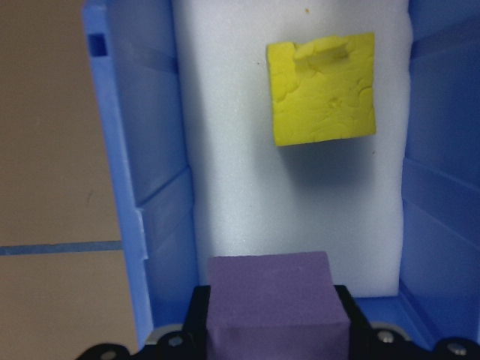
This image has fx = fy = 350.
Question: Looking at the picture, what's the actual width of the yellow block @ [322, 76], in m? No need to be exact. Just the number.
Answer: 0.06

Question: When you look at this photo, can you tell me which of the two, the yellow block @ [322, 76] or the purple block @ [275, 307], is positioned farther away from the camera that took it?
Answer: yellow block

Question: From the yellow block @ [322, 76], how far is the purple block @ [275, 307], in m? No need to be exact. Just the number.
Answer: 0.13

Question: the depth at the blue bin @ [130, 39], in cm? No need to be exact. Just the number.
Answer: 19

